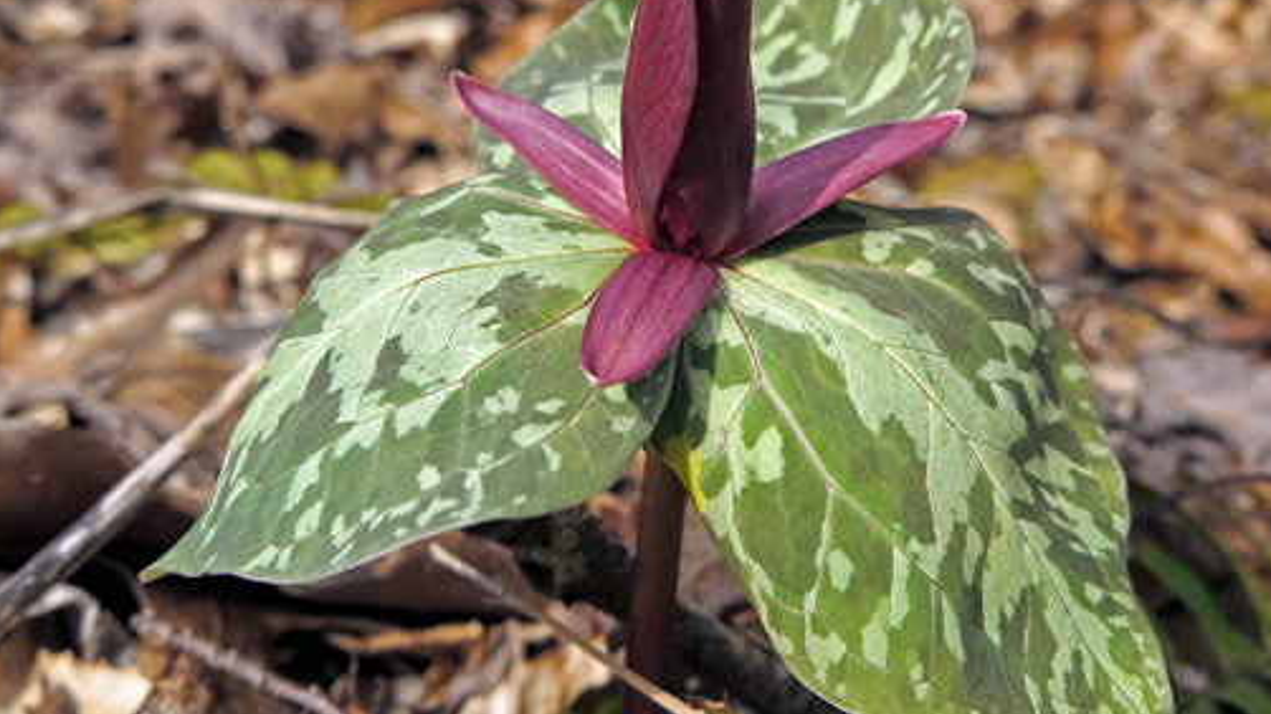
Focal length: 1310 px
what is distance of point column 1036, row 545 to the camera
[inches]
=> Approximately 7.3 inches
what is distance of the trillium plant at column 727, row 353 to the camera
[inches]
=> Approximately 7.4 inches
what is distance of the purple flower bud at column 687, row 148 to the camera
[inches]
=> Approximately 7.3 inches
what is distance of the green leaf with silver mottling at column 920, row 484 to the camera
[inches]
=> Approximately 7.1 inches
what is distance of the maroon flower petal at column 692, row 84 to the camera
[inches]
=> Approximately 7.2 inches
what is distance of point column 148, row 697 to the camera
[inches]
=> Approximately 10.2 inches
